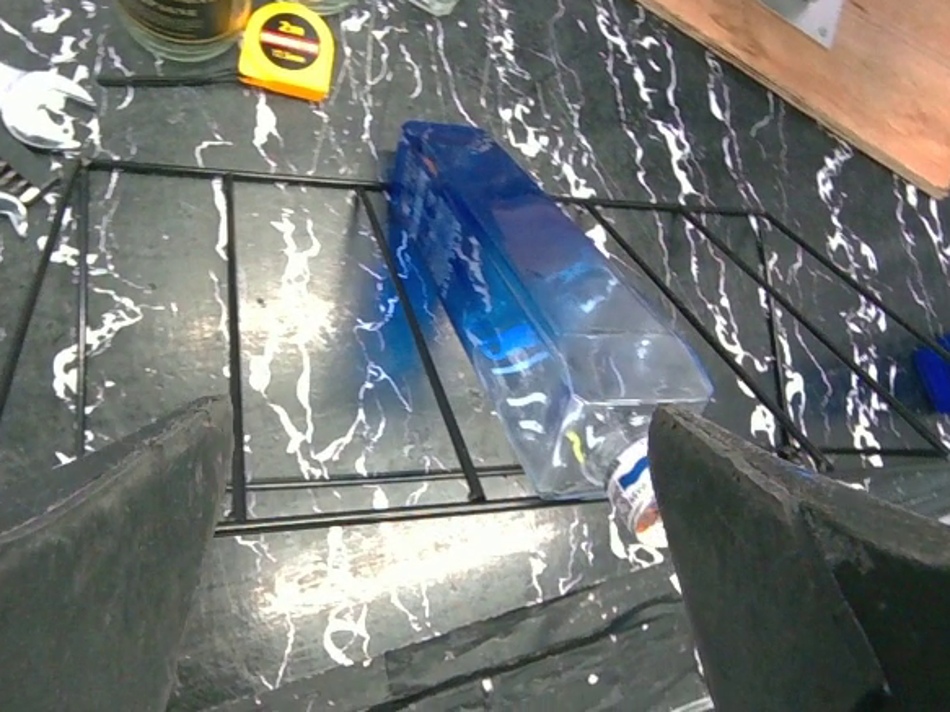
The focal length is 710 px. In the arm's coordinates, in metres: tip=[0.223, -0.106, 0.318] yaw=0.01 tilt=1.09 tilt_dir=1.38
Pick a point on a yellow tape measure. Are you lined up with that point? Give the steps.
Yellow tape measure: pixel (287, 51)
Spot straight below the gripper: (272, 438)
Offset right in the image: about -0.004 m
Offset up in the image: about 0.243 m
Image right, in the arm's axes = (cos(yaw), sin(yaw)) = (cos(0.01), sin(0.01)) = (1.000, 0.010)
Image up, in the arm's axes = (-sin(yaw), cos(yaw)) = (-0.010, 1.000)
Move = offset right * image right + offset up * image up = -0.004 * (1.000, 0.010) + 0.243 * (-0.010, 1.000) = (-0.006, 0.243) m
Target = tip + move = (0.223, -0.106) + (-0.006, 0.243) = (0.217, 0.137) m
Length of the move = sqrt((-0.006)^2 + 0.243^2) = 0.243 m
Lined up (within 0.02 m)? 0.243 >= 0.02, so no
